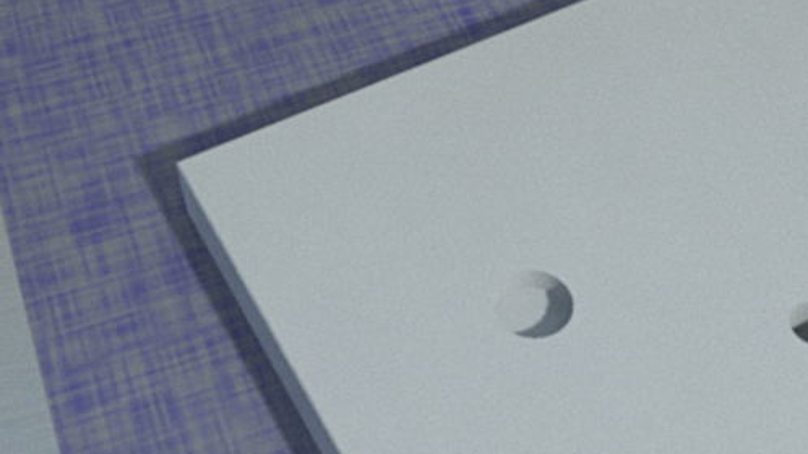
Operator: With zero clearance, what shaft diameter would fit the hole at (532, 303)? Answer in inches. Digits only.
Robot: 0.7
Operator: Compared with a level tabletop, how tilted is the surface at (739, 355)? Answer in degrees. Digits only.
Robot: 0
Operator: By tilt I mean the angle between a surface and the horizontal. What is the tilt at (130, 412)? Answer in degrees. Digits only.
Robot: 0
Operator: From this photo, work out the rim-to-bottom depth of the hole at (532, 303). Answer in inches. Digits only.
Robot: 0.3
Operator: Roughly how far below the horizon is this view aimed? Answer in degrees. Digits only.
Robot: 53
